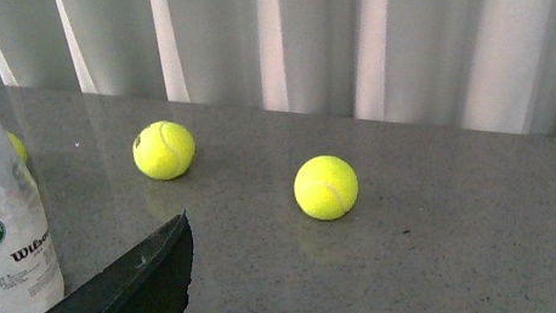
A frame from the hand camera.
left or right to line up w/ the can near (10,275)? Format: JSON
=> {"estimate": "left"}
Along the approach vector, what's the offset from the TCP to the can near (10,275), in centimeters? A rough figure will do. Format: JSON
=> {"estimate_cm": 16}
